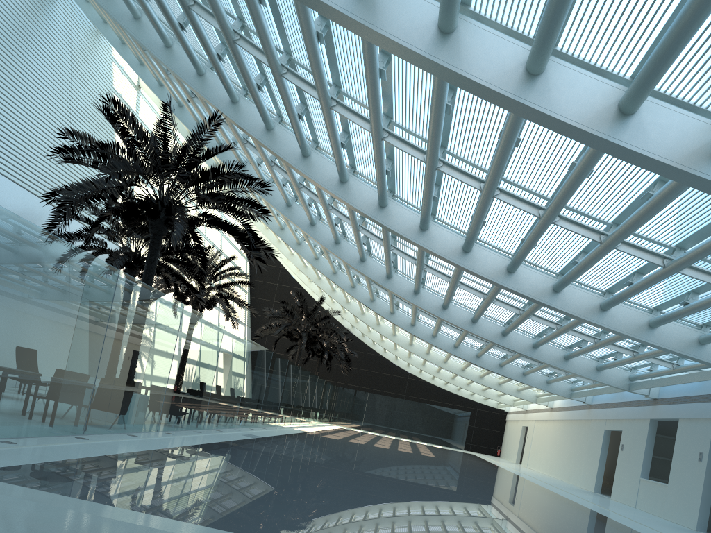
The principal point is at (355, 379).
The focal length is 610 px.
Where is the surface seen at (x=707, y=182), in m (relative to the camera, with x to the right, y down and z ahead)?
(3.30, -1.85, 5.69)

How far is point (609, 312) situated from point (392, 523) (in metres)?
7.00

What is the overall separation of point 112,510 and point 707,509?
13567 millimetres

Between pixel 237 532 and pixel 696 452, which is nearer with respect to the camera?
pixel 237 532

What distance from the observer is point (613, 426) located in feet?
67.6

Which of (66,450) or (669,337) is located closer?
(66,450)

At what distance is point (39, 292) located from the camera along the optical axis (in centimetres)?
765

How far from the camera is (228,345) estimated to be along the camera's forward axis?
15.7 metres

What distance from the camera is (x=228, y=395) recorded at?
16.6m

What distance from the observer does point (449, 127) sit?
8.48 meters

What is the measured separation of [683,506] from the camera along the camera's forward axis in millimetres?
14683

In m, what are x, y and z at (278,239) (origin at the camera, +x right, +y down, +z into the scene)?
(-3.90, -7.08, 30.75)

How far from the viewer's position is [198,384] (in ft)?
46.3

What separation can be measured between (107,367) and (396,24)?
666 centimetres

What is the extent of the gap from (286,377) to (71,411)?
15.0 m

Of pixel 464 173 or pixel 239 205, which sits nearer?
pixel 464 173

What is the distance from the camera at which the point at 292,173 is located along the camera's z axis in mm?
14682

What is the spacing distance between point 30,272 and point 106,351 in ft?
7.72

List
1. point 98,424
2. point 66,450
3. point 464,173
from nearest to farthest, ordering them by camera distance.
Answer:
point 66,450 → point 464,173 → point 98,424

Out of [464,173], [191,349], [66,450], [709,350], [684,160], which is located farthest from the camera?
[191,349]

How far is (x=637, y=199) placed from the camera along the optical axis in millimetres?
7925

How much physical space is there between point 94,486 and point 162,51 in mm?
10558

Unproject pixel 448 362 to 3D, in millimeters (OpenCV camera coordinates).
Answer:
(4627, -817, 29993)
